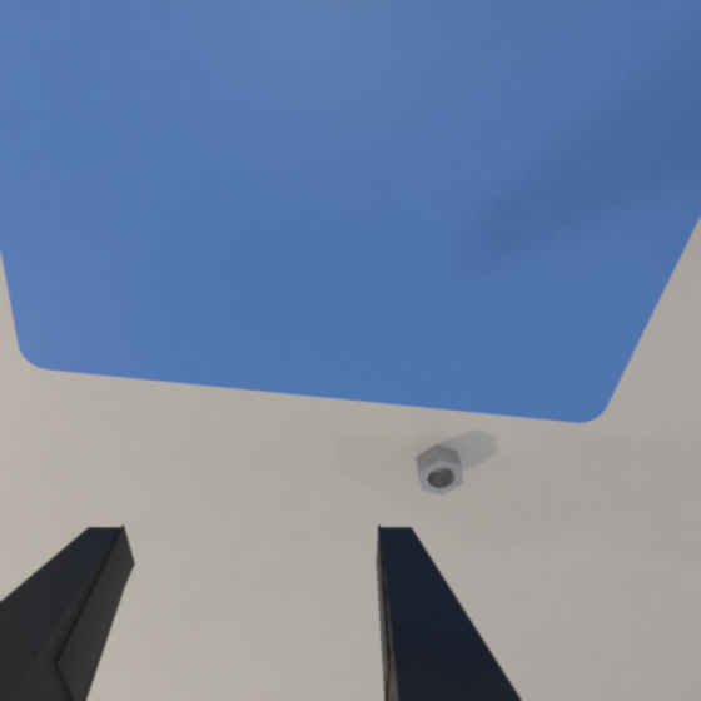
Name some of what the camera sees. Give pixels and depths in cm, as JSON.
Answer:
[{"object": "nut", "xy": [442, 477], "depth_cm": 20.0}]

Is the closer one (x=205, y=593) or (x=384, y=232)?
(x=384, y=232)

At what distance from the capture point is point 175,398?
18.0 centimetres

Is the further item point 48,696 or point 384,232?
point 384,232

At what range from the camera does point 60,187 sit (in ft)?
0.467

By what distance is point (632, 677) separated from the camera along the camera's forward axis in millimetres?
288

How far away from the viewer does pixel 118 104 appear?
13.3cm

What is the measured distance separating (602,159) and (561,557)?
174 mm

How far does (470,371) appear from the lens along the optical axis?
179 millimetres

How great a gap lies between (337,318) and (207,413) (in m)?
0.060

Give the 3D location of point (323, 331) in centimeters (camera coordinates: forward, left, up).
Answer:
(16.9, 0.9, 0.6)

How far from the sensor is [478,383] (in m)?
0.182

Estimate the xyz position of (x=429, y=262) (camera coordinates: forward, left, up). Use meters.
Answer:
(0.159, -0.025, 0.027)

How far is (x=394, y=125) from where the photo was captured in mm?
139

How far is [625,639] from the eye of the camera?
0.268m

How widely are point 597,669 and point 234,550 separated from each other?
0.704ft

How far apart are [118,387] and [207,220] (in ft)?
0.225

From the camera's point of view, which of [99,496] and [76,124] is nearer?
[76,124]
